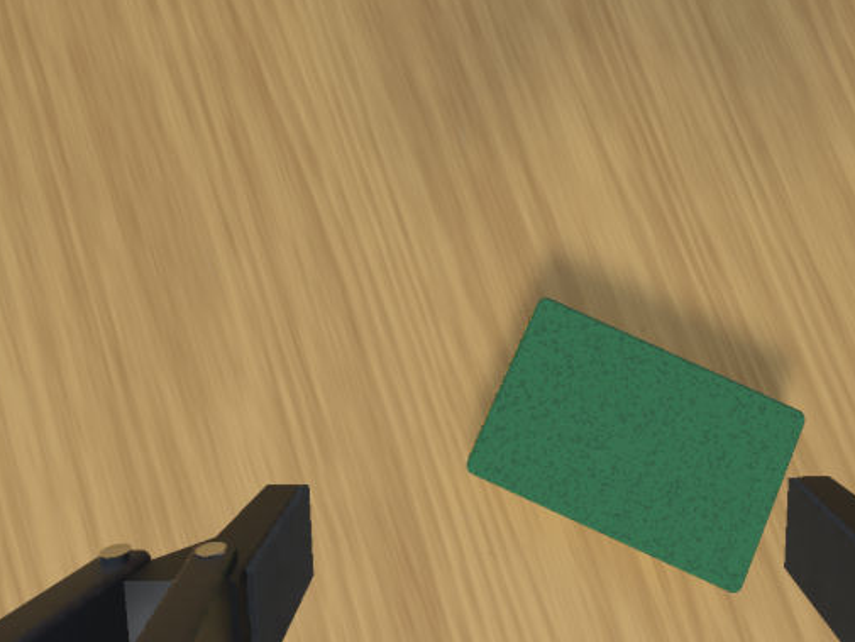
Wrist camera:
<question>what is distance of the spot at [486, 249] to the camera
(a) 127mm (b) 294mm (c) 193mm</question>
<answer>b</answer>
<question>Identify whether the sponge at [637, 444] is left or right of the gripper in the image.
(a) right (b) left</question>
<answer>a</answer>
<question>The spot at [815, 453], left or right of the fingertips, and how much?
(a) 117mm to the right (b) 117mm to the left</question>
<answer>a</answer>
